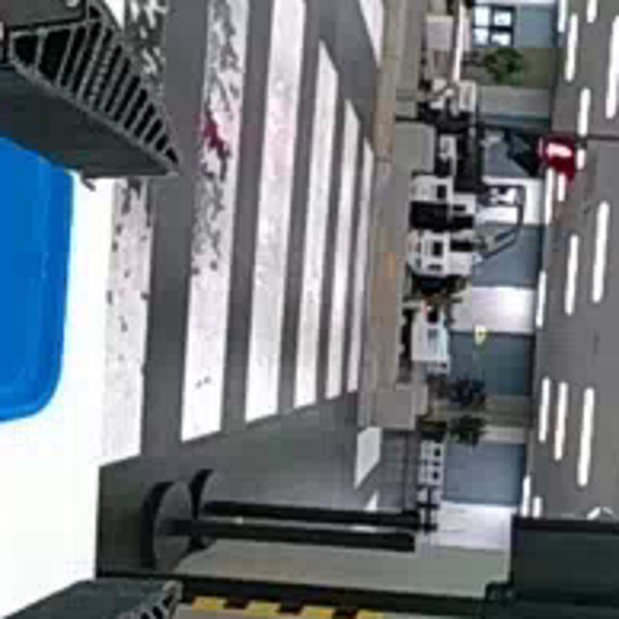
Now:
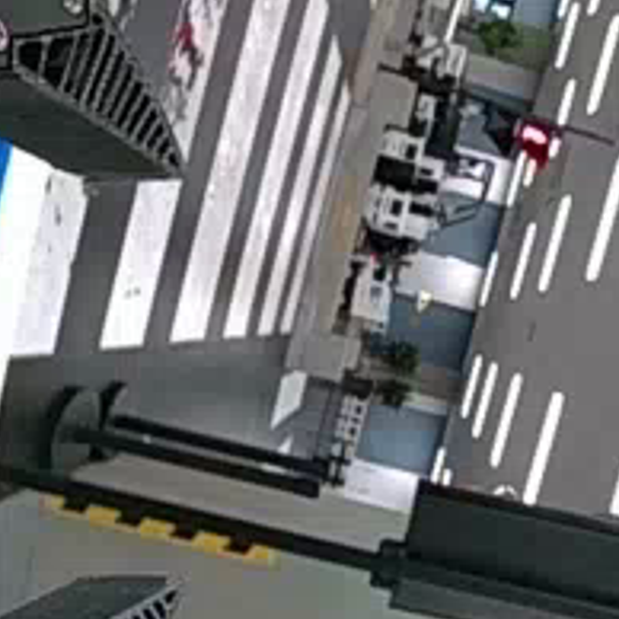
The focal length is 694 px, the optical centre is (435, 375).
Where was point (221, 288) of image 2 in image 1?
[285, 361]
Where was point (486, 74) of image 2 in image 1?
[499, 103]
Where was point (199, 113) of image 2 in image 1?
[235, 202]
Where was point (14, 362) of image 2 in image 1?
[104, 469]
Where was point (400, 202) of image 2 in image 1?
[440, 243]
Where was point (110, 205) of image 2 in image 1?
[169, 307]
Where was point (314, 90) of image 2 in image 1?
[338, 155]
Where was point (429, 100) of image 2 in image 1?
[449, 139]
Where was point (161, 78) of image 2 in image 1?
[195, 176]
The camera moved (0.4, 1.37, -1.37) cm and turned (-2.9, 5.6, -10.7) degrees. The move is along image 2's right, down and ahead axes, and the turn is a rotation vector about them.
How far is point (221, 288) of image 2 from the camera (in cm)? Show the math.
Same point in image 1: (285, 361)
Lens distortion: small
Corrected for the turn = (285, 361) rotated by (2.9, -5.6, 10.7) degrees = (221, 290)
Shift in y = 290 - 288 = 2 px, too small to triangulate
Depth ≈ 373.6 cm
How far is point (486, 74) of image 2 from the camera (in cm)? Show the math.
Same point in image 1: (499, 103)
Lens distortion: small
Corrected for the turn = (499, 103) rotated by (2.9, -5.6, 10.7) degrees = (485, 75)
Shift in x = 485 - 486 = -1 px, too small to triangulate
Depth ≈ 1109.2 cm
